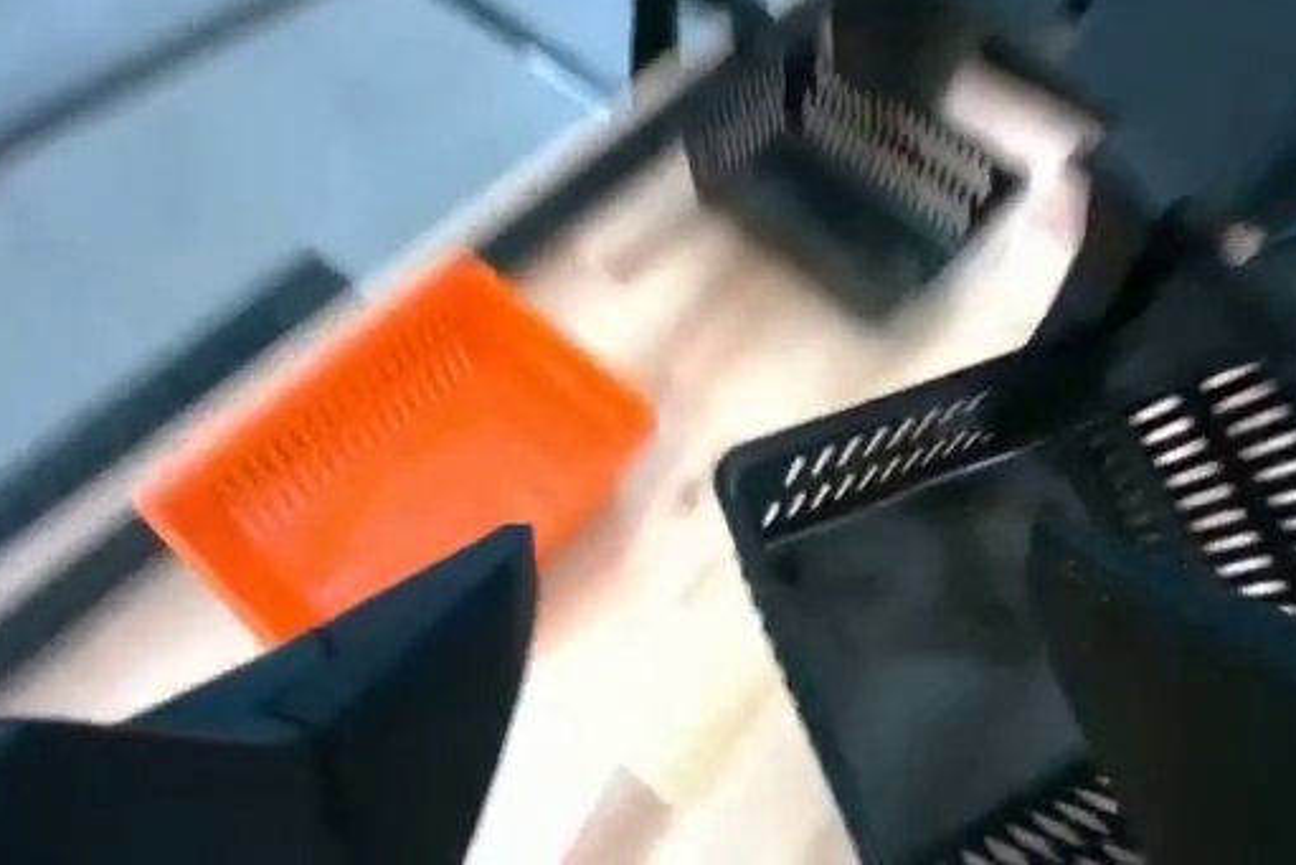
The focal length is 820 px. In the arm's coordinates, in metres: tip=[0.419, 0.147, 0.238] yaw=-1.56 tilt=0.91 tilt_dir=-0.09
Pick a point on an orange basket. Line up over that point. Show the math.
Orange basket: at (455, 429)
Spot straight below the gripper: (660, 797)
Gap right in the image ≈ -0.097 m
Gap up in the image ≈ 0.148 m
Image right, in the arm's axes = (cos(yaw), sin(yaw)) = (cos(-1.56), sin(-1.56)) = (0.011, -1.000)
Image up, in the arm's axes = (-sin(yaw), cos(yaw)) = (1.000, 0.011)
Move = gap right × image right + gap up × image up = -0.097 × (0.011, -1.000) + 0.148 × (1.000, 0.011) = (0.147, 0.099) m
New position = tip + move = (0.419, 0.147) + (0.147, 0.099) = (0.566, 0.246) m
Distance to move = √(0.147² + 0.099²) = 0.177 m
Lined up to begin with (within 0.02 m)? 0.177 ≥ 0.02, so no
